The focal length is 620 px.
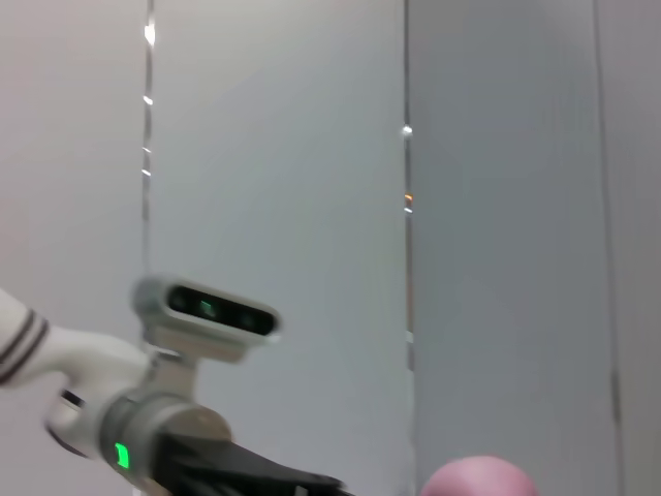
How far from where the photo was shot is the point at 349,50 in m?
0.997

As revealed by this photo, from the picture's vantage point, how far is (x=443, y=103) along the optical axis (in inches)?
36.36

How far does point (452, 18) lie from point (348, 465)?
0.668 meters

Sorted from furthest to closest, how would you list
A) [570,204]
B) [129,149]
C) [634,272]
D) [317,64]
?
1. [317,64]
2. [129,149]
3. [570,204]
4. [634,272]

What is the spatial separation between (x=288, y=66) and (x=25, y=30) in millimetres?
358

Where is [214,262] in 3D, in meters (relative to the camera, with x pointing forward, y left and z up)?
(0.880, 0.173, -0.019)

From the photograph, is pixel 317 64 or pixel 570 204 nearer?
pixel 570 204

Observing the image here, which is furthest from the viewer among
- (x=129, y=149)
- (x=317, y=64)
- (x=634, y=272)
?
(x=317, y=64)

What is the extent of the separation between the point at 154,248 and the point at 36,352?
401mm

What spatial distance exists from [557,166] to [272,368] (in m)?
0.470

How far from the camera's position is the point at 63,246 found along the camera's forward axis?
811mm

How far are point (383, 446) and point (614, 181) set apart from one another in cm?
52.3

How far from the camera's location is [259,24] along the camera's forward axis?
94.6 centimetres

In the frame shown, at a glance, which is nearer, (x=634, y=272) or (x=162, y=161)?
(x=634, y=272)

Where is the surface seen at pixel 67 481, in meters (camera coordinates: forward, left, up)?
(0.789, 0.337, -0.289)

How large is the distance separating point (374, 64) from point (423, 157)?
6.97 inches

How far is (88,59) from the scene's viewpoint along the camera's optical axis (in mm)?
848

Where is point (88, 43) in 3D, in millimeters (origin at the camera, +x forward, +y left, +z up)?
(850, 335, 277)

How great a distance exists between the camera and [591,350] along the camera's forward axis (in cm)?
64.6

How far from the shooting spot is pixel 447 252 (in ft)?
2.939

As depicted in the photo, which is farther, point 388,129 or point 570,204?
point 388,129

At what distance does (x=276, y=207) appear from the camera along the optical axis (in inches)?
36.30

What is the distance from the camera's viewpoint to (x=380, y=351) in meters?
0.956
